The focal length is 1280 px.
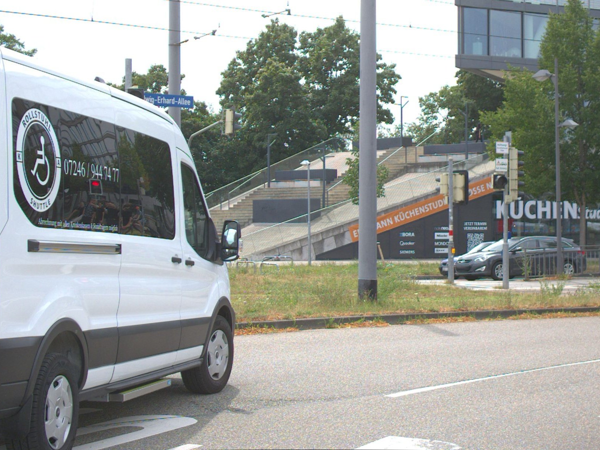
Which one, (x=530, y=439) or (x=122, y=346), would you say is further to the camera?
(x=530, y=439)

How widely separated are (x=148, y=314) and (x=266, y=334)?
25.2ft

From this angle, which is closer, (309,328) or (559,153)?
(309,328)

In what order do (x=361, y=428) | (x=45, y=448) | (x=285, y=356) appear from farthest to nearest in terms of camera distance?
1. (x=285, y=356)
2. (x=361, y=428)
3. (x=45, y=448)

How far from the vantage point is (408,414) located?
10764 millimetres

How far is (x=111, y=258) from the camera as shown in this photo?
8379mm

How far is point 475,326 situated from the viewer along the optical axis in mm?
19099

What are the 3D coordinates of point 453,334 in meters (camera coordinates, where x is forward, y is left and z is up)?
(17.66, -2.11, -1.50)

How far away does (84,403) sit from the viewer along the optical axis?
8.08 m

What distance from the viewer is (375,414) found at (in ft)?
35.4

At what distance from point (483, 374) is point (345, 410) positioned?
2969 millimetres

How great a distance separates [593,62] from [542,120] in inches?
201

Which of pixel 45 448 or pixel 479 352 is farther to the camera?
pixel 479 352

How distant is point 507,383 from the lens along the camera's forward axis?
12.9 m

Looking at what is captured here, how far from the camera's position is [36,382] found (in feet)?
23.9

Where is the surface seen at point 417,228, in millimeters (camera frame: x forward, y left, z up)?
(64978, -5924, -183)

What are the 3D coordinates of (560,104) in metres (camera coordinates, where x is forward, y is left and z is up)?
(49.91, -10.10, 4.66)

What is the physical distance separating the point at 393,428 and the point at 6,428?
3.89m

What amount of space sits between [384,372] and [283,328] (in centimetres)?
386

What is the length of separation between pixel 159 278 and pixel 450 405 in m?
3.29

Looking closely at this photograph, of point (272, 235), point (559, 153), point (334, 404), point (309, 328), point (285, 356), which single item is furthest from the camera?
point (272, 235)

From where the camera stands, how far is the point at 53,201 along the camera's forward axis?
734cm

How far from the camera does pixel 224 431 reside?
974cm
